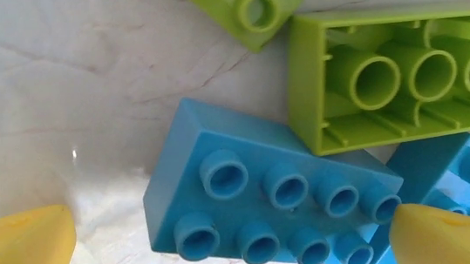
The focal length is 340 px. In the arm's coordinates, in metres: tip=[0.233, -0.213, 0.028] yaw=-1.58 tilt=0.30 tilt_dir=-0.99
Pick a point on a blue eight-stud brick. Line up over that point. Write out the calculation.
Blue eight-stud brick: pixel (269, 201)
Spot straight below the gripper: (232, 222)
Offset right in the image ≈ 0.006 m
Offset up in the image ≈ 0.013 m
Image right, in the arm's axes = (cos(yaw), sin(yaw)) = (cos(-1.58), sin(-1.58)) = (-0.009, -1.000)
Image up, in the arm's axes = (-sin(yaw), cos(yaw)) = (1.000, -0.009)
Move = offset right × image right + offset up × image up = 0.006 × (-0.009, -1.000) + 0.013 × (1.000, -0.009) = (0.013, -0.006) m
Goal = tip + move = (0.233, -0.213) + (0.013, -0.006) = (0.246, -0.219) m
Length of the move = √(0.013² + (-0.006)²) = 0.014 m
Already lined up (within 0.02 m)? 0.014 < 0.02, so yes
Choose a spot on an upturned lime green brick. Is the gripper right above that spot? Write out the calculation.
Upturned lime green brick: pixel (409, 79)
Spot straight below the gripper: (232, 222)
Offset right in the image ≈ 0.043 m
Offset up in the image ≈ 0.039 m
Image right, in the arm's axes = (cos(yaw), sin(yaw)) = (cos(-1.58), sin(-1.58)) = (-0.009, -1.000)
Image up, in the arm's axes = (-sin(yaw), cos(yaw)) = (1.000, -0.009)
Move = offset right × image right + offset up × image up = 0.043 × (-0.009, -1.000) + 0.039 × (1.000, -0.009) = (0.039, -0.043) m
Goal = tip + move = (0.233, -0.213) + (0.039, -0.043) = (0.272, -0.256) m
Length of the move = √(0.039² + (-0.043)²) = 0.058 m
Lined up (within 0.02 m)? 0.058 ≥ 0.02, so no
